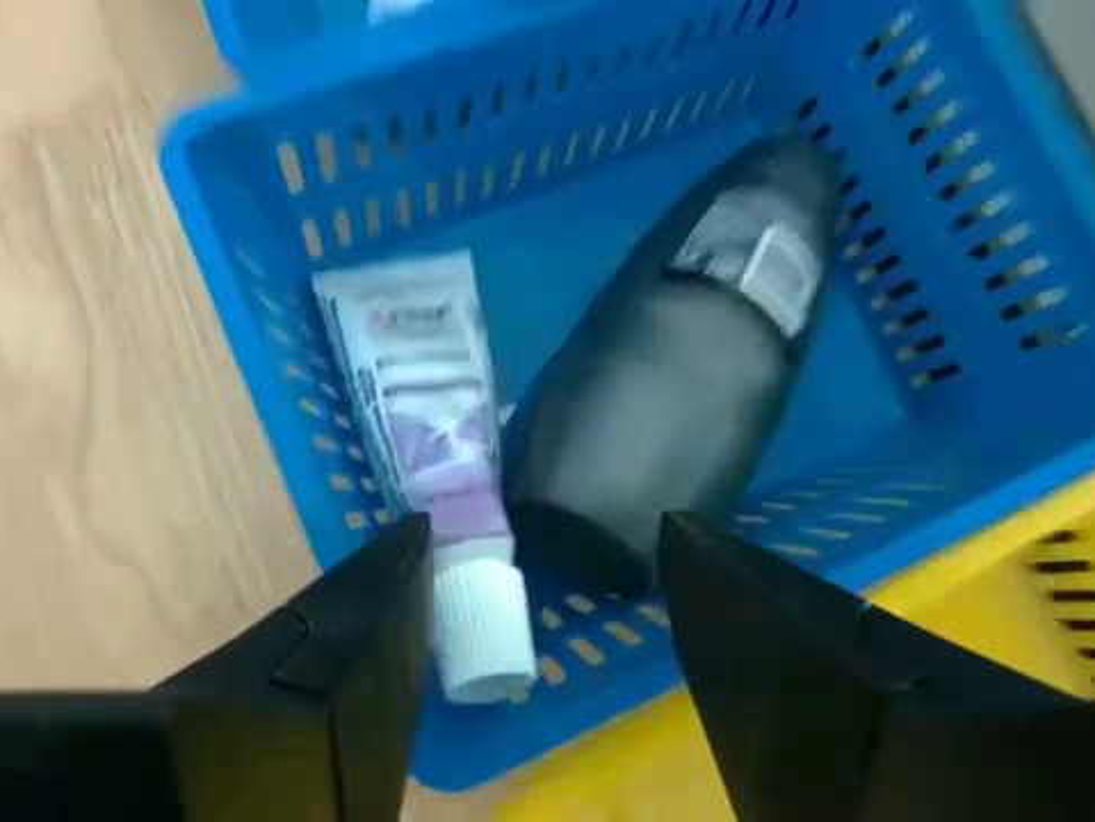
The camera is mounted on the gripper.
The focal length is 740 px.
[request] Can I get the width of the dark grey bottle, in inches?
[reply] 1.6
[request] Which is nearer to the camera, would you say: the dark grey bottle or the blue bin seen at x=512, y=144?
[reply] dark grey bottle
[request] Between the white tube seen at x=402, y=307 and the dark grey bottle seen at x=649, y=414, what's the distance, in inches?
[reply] 2.0
